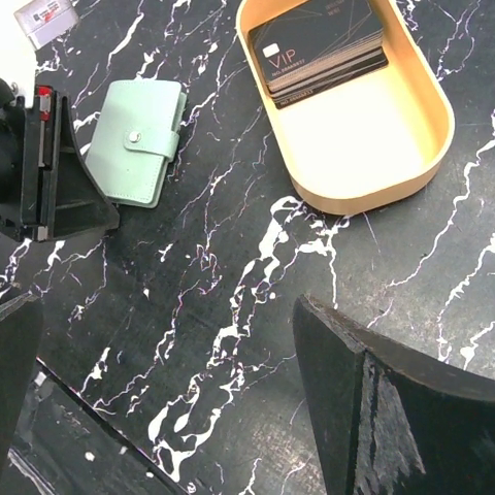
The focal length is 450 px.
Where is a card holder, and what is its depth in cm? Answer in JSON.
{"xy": [134, 141], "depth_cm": 36.2}
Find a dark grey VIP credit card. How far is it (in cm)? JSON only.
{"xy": [323, 26], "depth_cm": 32.7}
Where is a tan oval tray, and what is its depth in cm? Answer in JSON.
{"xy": [365, 134], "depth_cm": 31.8}
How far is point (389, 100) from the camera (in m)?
0.317
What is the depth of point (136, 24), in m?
0.426
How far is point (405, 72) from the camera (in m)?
0.309
